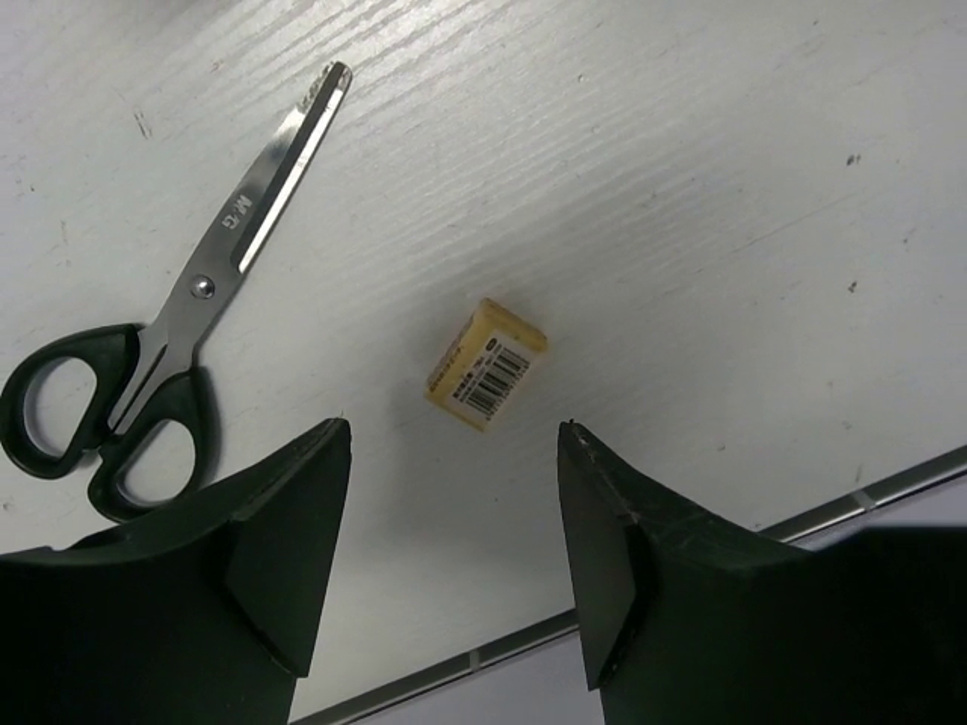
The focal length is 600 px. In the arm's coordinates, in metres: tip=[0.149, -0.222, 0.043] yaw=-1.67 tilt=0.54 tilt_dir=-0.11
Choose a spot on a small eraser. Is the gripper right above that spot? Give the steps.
Small eraser: at (491, 355)
Where the gripper would land: (453, 402)
Offset right in the image ~ 0.011 m
Offset up in the image ~ 0.014 m
Image right, in the arm's axes = (cos(yaw), sin(yaw)) = (cos(-1.67), sin(-1.67)) = (-0.099, -0.995)
Image up, in the arm's axes = (-sin(yaw), cos(yaw)) = (0.995, -0.099)
Move = offset right * image right + offset up * image up = 0.011 * (-0.099, -0.995) + 0.014 * (0.995, -0.099) = (0.013, -0.012) m
Goal = tip + move = (0.149, -0.222) + (0.013, -0.012) = (0.162, -0.234) m
Distance to move = sqrt(0.013**2 + (-0.012)**2) = 0.018 m
Lined up (within 0.02 m)? 0.018 < 0.02, so yes
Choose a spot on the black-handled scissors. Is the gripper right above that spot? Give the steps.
Black-handled scissors: at (153, 384)
Where the gripper would land: (453, 402)
Offset right in the image ~ -0.092 m
Offset up in the image ~ 0.001 m
Image right, in the arm's axes = (cos(yaw), sin(yaw)) = (cos(-1.67), sin(-1.67)) = (-0.099, -0.995)
Image up, in the arm's axes = (-sin(yaw), cos(yaw)) = (0.995, -0.099)
Move = offset right * image right + offset up * image up = -0.092 * (-0.099, -0.995) + 0.001 * (0.995, -0.099) = (0.010, 0.091) m
Goal = tip + move = (0.149, -0.222) + (0.010, 0.091) = (0.159, -0.131) m
Distance to move = sqrt(0.010**2 + 0.091**2) = 0.092 m
Lined up (within 0.02 m)? 0.092 >= 0.02, so no
